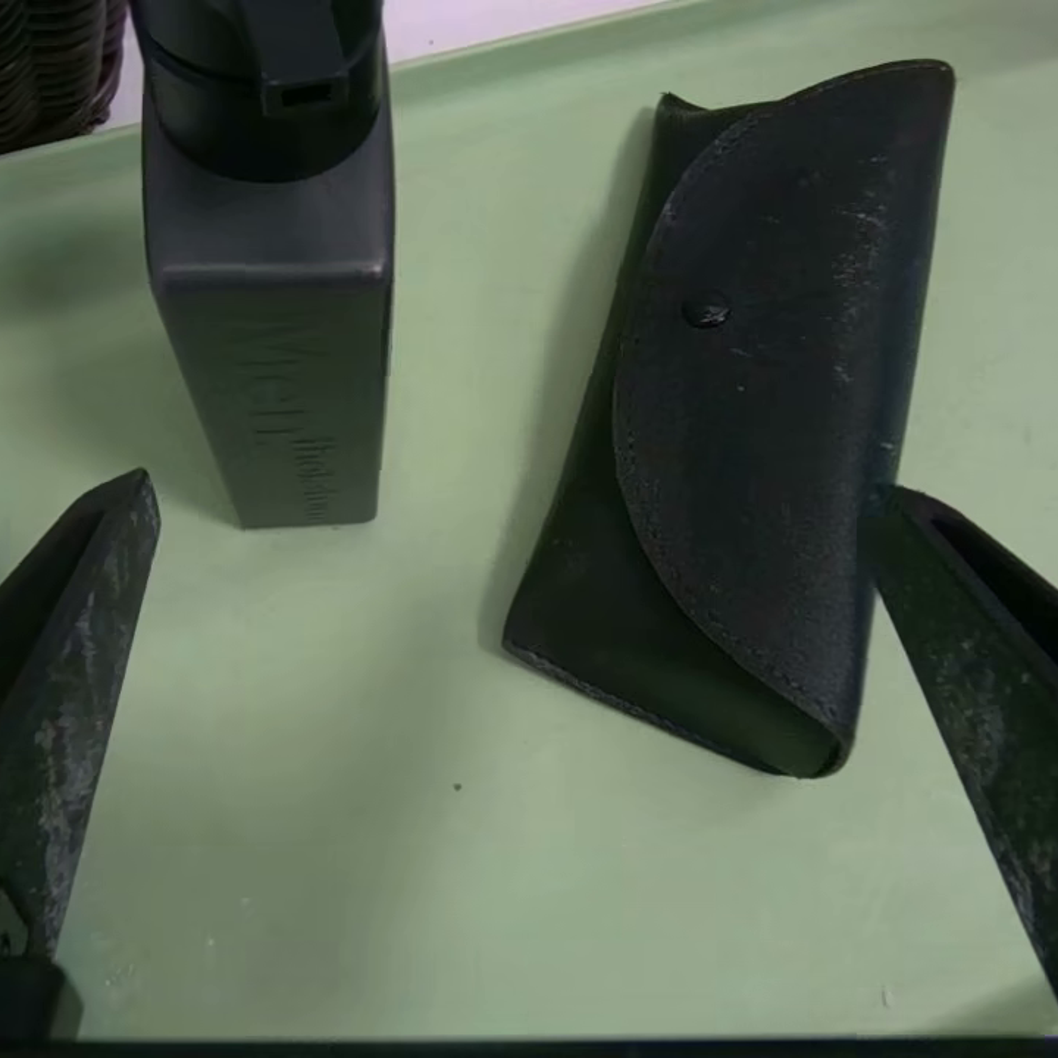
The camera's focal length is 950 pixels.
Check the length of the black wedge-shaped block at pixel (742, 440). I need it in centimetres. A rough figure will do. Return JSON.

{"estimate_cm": 15}

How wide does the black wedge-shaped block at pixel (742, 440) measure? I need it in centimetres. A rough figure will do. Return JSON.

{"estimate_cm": 7}

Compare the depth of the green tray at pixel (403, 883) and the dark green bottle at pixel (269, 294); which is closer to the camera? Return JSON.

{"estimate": "dark green bottle"}

